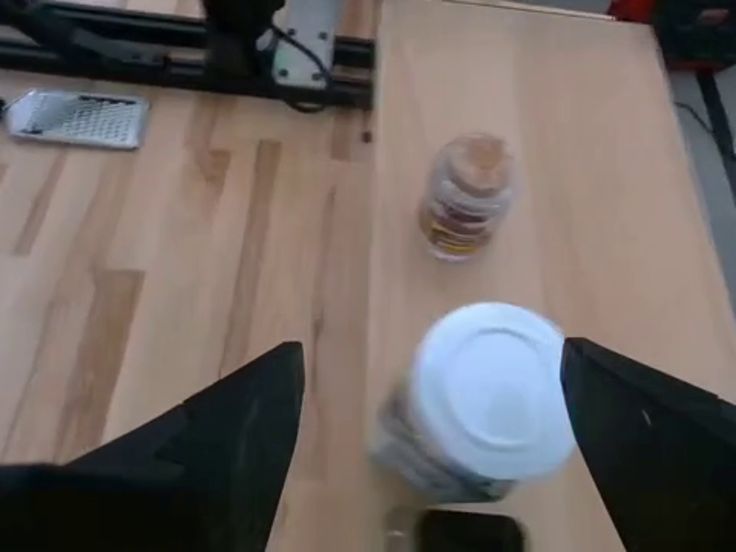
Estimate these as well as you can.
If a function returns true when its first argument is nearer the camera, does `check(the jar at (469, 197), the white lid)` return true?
no
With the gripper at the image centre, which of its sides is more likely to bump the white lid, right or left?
right
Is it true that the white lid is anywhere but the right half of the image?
no
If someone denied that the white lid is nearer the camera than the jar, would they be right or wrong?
wrong
